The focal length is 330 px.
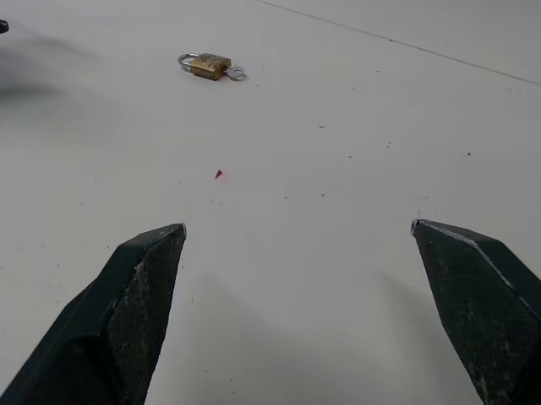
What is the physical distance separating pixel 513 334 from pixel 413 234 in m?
0.044

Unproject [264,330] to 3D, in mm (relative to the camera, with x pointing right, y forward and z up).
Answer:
(-1, 114, -44)

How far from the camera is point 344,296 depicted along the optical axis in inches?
4.91

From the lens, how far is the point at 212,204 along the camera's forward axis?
0.158m

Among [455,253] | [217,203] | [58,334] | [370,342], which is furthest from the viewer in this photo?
[217,203]

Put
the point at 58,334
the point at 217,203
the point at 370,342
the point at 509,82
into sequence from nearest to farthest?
the point at 58,334 < the point at 370,342 < the point at 217,203 < the point at 509,82

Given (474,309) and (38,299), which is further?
(38,299)

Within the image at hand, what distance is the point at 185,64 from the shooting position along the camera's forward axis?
244 mm

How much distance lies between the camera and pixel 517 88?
0.229 metres

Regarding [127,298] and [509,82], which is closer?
[127,298]

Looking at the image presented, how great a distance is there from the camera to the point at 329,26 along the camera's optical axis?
0.999ft

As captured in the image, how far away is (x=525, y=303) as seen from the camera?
0.059 m

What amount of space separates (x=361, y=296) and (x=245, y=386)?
5.2 centimetres

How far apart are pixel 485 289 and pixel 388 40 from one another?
0.894 feet

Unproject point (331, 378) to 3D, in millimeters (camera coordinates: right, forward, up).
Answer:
(21, 105, -56)

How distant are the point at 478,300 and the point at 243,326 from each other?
0.071 metres

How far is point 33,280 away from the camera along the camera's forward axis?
132 millimetres

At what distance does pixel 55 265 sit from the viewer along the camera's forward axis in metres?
0.136

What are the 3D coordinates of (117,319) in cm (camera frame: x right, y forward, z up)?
(-2.7, 6.0, -2.1)

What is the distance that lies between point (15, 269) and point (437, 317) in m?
0.163

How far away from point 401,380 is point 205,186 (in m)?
0.115

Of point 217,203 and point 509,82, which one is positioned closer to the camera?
point 217,203

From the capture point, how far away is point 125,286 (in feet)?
0.210
